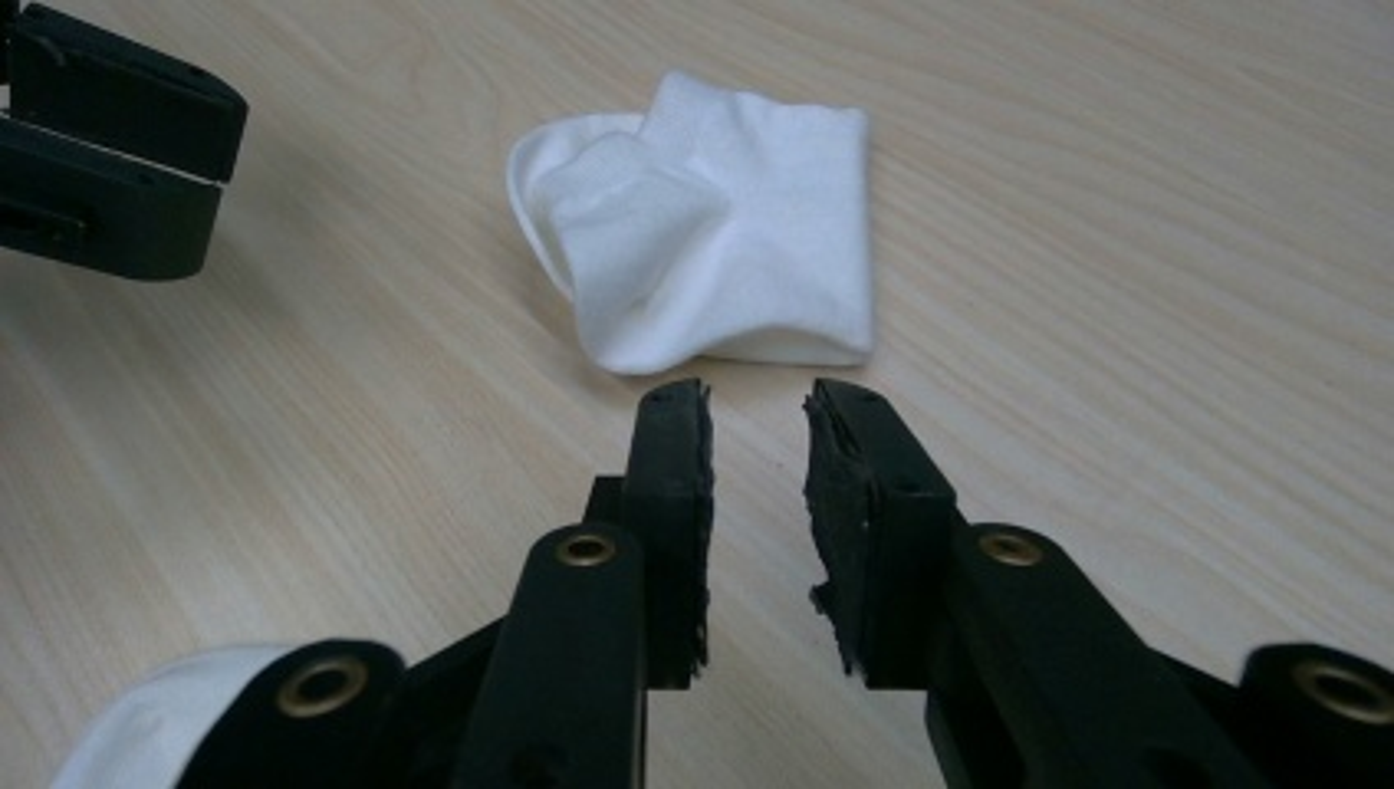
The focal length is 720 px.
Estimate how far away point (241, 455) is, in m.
0.171
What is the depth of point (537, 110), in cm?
22.4
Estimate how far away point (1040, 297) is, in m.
0.187
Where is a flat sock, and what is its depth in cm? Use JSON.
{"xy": [156, 705], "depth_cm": 13.9}
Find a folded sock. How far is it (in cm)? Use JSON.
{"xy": [708, 225], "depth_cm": 17.7}
